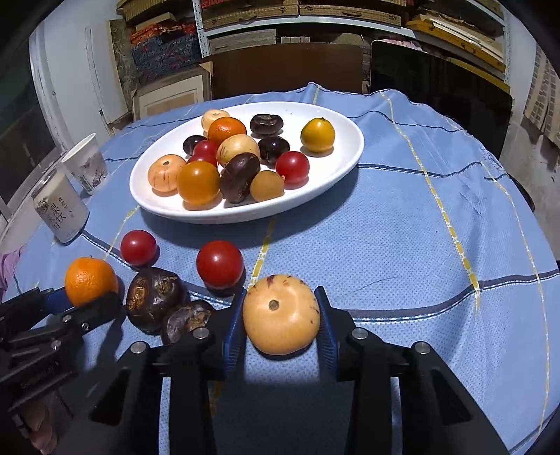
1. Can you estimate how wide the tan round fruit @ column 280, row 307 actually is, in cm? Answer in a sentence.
A gripper closing on the tan round fruit @ column 280, row 307 needs an opening of about 3.6 centimeters.
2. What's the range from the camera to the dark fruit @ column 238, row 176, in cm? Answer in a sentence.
The dark fruit @ column 238, row 176 has a depth from the camera of 14.9 centimeters.
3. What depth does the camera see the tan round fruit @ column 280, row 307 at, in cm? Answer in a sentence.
The tan round fruit @ column 280, row 307 lies at roughly 9.5 centimeters from the camera.
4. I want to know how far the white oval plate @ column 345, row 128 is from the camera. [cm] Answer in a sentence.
Relative to the camera, the white oval plate @ column 345, row 128 sits at a depth of 21.5 centimeters.
